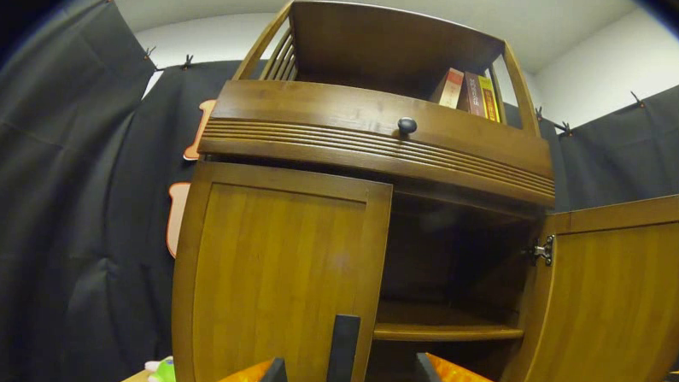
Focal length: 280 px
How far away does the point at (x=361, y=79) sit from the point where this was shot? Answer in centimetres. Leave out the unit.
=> 89.6
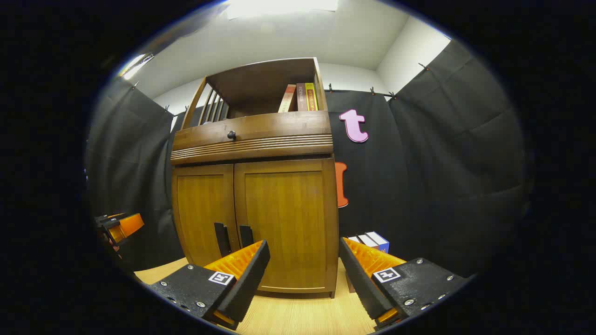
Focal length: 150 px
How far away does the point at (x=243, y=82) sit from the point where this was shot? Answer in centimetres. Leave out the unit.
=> 67.0
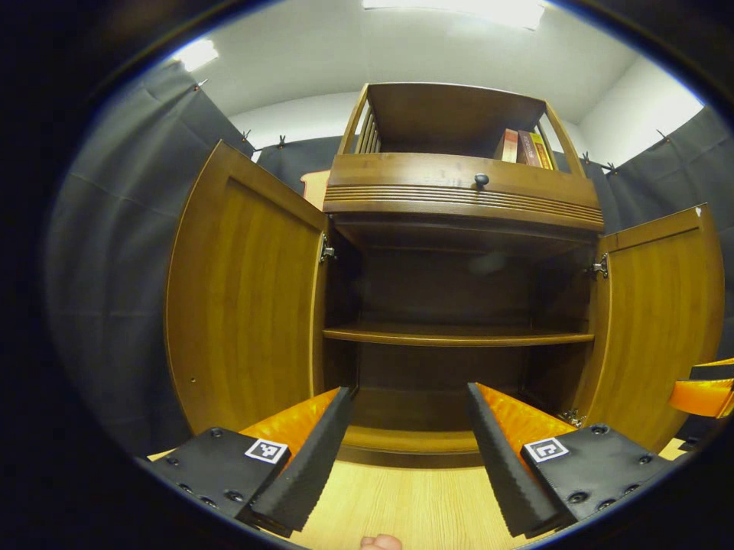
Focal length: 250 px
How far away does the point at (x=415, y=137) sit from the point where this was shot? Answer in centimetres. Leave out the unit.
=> 81.6
